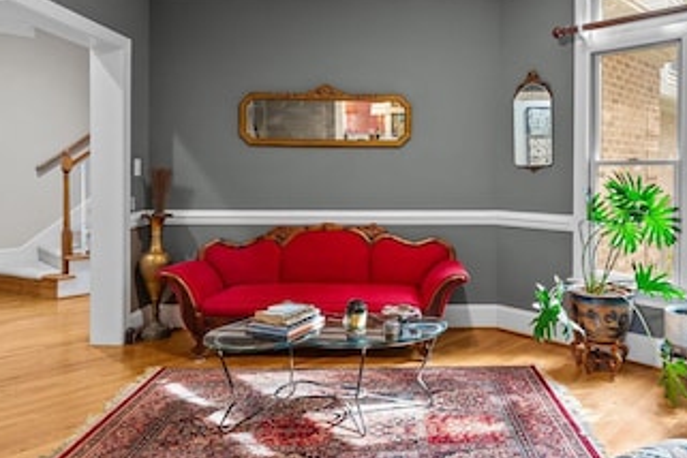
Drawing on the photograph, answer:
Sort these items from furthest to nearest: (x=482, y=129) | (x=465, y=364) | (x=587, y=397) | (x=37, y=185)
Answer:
(x=37, y=185) → (x=482, y=129) → (x=465, y=364) → (x=587, y=397)

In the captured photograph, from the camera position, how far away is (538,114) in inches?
170

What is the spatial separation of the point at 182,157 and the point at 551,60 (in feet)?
9.63

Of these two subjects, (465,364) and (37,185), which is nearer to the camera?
(465,364)

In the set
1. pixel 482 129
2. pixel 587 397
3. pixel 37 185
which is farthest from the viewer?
pixel 37 185

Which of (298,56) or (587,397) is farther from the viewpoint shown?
(298,56)

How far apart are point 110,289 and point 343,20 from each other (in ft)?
8.62

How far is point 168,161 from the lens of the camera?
5.00 m

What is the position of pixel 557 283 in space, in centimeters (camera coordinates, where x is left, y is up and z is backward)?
(-152, -38, -424)

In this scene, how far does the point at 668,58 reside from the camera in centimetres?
364

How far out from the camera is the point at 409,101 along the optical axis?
473cm

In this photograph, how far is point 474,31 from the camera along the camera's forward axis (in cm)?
461

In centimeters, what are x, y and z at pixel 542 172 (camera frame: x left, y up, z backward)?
(-149, 42, -439)

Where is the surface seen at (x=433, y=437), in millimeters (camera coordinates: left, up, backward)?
(-433, -959, -2925)

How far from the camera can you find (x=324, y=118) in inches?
190

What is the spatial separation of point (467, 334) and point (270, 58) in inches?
103

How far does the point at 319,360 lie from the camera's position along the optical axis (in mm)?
4204

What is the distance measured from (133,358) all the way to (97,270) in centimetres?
72

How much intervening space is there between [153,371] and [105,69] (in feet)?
6.96

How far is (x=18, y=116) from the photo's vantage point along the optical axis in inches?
275

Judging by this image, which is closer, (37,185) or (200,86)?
(200,86)

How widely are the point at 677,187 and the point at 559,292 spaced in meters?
1.00

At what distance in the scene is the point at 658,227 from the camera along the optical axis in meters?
3.38
